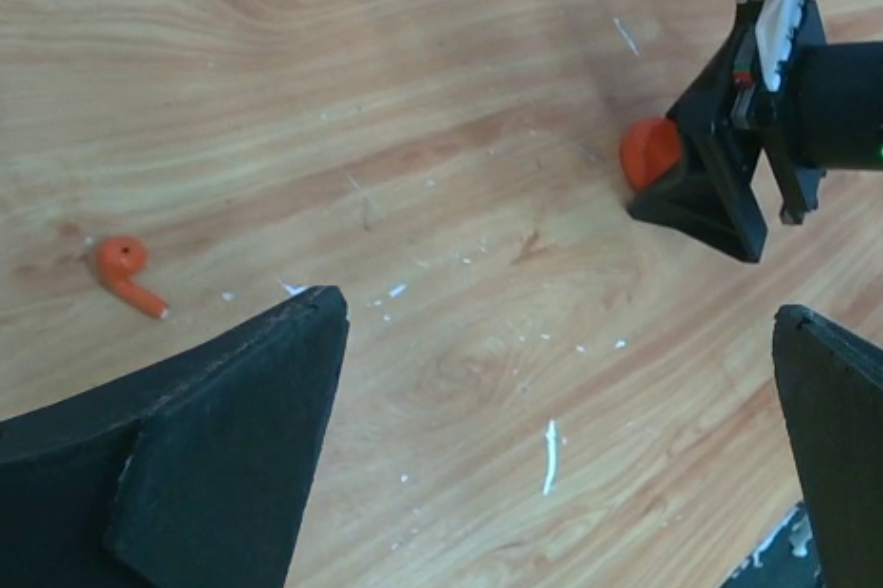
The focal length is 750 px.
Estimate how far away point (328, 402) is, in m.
0.142
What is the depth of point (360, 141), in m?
0.333
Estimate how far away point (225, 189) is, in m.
0.295
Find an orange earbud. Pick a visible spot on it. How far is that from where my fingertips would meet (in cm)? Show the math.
Where the fingertips would meet: pixel (552, 309), depth ~ 14.9 cm
Orange earbud: pixel (118, 255), depth ~ 26.2 cm
Forward = object depth - fingertip depth = 26.2 - 14.9 = 11.3 cm
Right of the fingertips ~ -15.5 cm
Down from the fingertips ~ -0.4 cm
Total distance = sqrt(forward**2 + right**2 + down**2) = sqrt(11.3**2 + (-15.5)**2 + (-0.4)**2) = 19.2 cm
